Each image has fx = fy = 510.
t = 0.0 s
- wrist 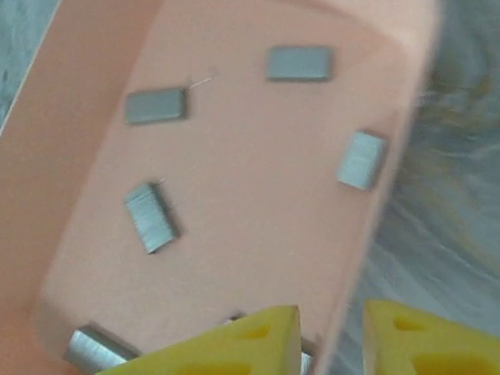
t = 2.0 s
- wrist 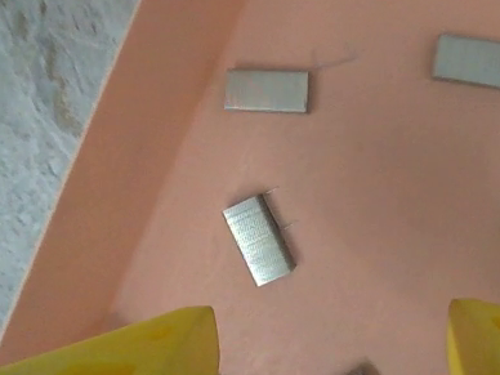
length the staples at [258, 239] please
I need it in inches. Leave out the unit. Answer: 1.0
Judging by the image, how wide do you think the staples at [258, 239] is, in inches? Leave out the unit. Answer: 0.5
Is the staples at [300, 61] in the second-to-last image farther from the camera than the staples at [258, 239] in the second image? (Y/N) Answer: Y
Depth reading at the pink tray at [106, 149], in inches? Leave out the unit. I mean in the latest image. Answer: 5.0
